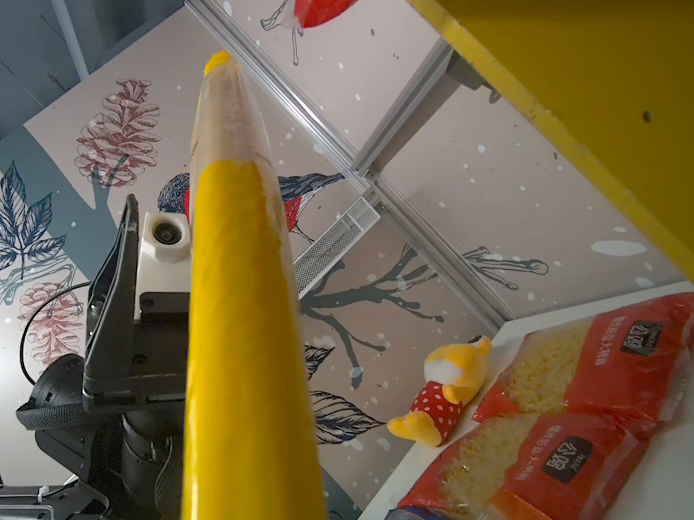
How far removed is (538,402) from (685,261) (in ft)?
1.20

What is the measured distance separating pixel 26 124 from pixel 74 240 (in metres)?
0.25

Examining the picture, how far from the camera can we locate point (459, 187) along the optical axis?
0.82 metres

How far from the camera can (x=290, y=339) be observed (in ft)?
0.25

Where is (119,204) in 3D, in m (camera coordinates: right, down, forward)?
(-0.448, -0.104, 0.746)

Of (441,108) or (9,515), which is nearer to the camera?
(9,515)

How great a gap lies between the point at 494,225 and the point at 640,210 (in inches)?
23.63

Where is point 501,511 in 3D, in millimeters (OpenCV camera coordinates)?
(131, 210, 399)

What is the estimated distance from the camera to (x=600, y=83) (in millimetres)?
244

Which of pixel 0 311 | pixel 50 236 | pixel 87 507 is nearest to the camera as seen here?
pixel 87 507

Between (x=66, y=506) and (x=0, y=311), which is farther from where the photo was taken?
(x=0, y=311)

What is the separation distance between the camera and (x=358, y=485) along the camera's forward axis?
77.0 cm

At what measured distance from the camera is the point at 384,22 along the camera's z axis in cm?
70.8

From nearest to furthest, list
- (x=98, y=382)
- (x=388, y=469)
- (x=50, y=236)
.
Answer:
(x=98, y=382)
(x=50, y=236)
(x=388, y=469)

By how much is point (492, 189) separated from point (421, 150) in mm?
135

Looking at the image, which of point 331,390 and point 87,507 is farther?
point 331,390

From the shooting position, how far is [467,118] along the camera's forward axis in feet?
2.39

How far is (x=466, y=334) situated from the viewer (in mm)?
931

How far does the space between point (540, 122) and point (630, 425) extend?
1.156ft

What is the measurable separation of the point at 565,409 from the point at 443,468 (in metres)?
0.15

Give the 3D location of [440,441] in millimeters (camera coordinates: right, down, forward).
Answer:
(136, 263, 676)

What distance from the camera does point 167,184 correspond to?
0.79 meters

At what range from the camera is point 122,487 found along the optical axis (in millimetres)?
258
